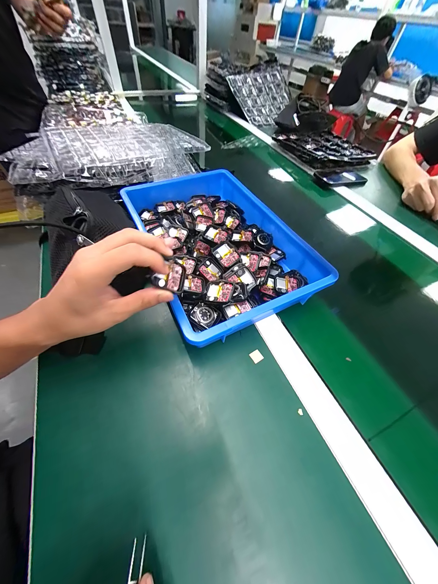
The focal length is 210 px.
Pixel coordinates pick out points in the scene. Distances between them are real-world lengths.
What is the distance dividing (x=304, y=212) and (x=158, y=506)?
196.9 centimetres

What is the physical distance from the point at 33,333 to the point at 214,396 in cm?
21.0

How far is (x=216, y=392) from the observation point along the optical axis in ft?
0.874

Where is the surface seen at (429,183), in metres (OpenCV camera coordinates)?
(0.531, -0.273, 0.525)

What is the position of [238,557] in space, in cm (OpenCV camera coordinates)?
(1.8, 24.0, 18.8)

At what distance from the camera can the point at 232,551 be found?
0.189m

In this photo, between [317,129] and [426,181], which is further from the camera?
[317,129]

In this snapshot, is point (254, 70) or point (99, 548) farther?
point (254, 70)

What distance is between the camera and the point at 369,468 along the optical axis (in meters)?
0.273

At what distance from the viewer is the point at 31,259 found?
1322 millimetres

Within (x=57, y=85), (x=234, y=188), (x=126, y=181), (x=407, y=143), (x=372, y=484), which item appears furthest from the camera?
(x=57, y=85)

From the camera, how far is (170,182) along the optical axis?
46.3 centimetres

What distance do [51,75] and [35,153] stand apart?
3.412 ft

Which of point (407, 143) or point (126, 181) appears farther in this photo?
point (407, 143)

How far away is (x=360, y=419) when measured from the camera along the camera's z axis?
26.4 centimetres

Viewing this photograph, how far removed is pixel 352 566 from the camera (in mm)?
181

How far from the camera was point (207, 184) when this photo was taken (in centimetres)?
49.5

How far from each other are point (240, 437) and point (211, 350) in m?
0.108

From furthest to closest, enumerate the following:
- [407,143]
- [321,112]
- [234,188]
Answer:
[321,112]
[407,143]
[234,188]

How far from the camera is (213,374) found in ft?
0.923

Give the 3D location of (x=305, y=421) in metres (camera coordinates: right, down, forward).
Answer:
(0.105, 0.157, 0.253)

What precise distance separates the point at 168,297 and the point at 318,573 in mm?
280

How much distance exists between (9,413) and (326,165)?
1504mm
